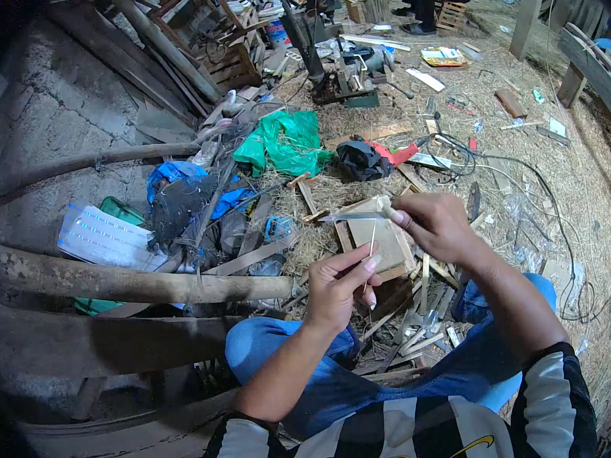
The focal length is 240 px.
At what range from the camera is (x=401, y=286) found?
30.33 inches

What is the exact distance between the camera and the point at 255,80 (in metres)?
1.266

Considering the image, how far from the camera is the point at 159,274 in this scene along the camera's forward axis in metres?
0.489

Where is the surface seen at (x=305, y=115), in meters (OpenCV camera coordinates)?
(-0.008, -0.484, 0.926)

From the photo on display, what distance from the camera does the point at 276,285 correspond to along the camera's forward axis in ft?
2.666

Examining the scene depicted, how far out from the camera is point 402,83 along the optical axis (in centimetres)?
99.2

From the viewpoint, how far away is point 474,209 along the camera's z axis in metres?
0.741

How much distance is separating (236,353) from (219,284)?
0.287 metres

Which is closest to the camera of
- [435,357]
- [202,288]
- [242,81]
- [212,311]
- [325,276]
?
[325,276]

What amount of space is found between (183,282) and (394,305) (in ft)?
2.269

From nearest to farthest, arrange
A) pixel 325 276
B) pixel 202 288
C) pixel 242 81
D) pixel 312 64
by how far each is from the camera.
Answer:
pixel 325 276 < pixel 202 288 < pixel 312 64 < pixel 242 81

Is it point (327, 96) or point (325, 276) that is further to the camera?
point (327, 96)

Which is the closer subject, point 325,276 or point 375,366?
point 325,276

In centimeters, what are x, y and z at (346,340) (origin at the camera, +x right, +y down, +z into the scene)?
(12.4, 34.9, 66.6)

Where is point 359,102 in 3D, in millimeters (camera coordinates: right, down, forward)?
(236, -577, 939)

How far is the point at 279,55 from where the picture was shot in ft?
4.390

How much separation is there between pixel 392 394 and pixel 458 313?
44.0 centimetres

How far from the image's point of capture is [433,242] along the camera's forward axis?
26.4 cm

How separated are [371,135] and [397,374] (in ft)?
2.969

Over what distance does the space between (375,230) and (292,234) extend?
364 millimetres

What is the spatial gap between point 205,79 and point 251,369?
1.613 metres

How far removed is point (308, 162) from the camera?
877mm

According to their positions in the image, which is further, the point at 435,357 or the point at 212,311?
the point at 212,311
